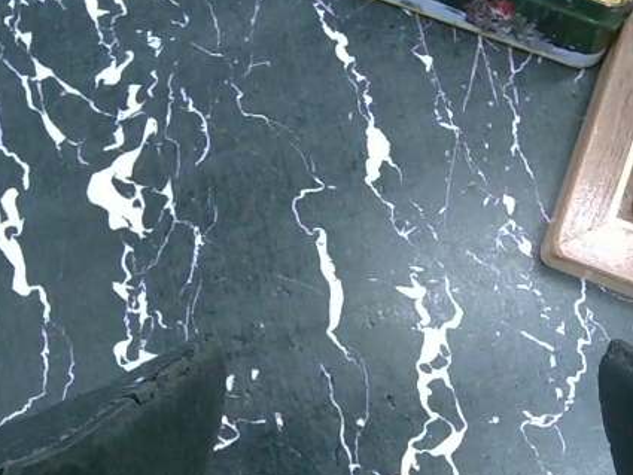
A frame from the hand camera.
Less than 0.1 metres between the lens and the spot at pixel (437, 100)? No.
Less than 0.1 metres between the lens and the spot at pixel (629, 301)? No.
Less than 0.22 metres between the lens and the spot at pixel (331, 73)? No.
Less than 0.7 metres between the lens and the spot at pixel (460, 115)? Yes.
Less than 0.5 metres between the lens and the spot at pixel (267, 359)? Yes.
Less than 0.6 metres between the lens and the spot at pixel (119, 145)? Yes.
